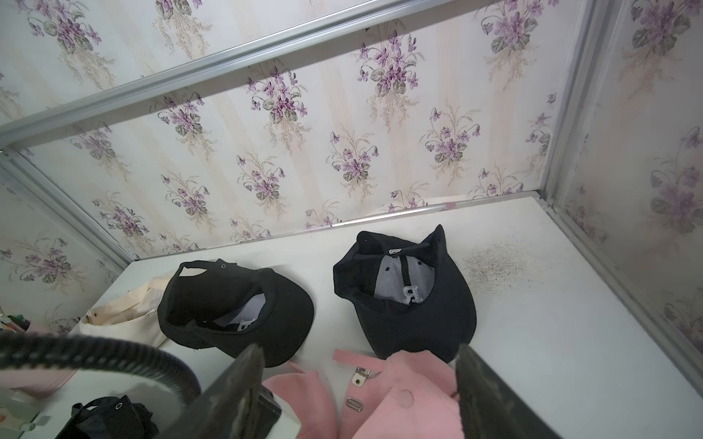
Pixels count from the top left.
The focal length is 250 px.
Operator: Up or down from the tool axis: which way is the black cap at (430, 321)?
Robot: For pointing at the black cap at (430, 321), the required vertical shift in gripper coordinates is down.
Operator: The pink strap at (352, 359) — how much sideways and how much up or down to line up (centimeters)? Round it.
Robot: You point straight at the pink strap at (352, 359) after moving 0 cm left and 26 cm down.
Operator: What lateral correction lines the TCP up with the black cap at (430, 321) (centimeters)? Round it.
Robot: Taken left-right from the claw, the black cap at (430, 321) is located 11 cm right.
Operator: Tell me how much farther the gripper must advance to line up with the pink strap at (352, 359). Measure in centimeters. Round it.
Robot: In the pointing direction, the distance still to close between the jaws and the pink strap at (352, 359) is 19 cm.
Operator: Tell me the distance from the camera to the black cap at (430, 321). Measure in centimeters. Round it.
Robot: Measured from the camera, the black cap at (430, 321) is 37 cm away.
